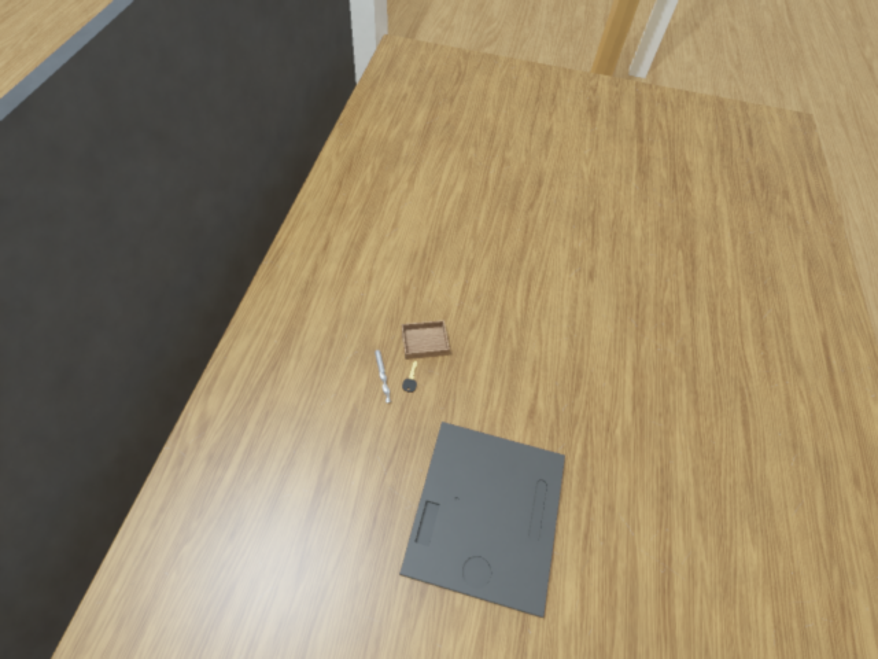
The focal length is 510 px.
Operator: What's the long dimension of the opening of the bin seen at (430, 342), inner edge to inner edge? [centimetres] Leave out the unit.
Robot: 6.2
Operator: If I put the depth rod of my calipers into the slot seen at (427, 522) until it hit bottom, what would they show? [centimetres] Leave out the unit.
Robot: 0.8
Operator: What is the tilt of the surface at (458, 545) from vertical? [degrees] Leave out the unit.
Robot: 90
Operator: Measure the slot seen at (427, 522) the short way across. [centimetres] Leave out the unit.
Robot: 1.8
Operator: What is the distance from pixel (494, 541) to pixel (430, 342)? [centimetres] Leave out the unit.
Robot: 29.5
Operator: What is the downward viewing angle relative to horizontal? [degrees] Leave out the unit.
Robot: 58
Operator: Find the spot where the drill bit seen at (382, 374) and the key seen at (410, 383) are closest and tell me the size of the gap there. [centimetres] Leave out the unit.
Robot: 1.8
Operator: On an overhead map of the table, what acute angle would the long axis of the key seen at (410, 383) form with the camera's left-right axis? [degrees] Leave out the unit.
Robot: 78
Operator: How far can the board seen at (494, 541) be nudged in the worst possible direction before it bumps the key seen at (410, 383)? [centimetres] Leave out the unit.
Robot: 6.2
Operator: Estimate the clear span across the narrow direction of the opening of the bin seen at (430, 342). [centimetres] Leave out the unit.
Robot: 4.8
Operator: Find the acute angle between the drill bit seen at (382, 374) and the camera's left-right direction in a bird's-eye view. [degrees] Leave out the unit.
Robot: 75
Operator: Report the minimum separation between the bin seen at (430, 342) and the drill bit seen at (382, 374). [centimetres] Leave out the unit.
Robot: 3.3
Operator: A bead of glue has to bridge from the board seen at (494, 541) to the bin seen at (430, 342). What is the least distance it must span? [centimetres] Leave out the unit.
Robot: 10.7
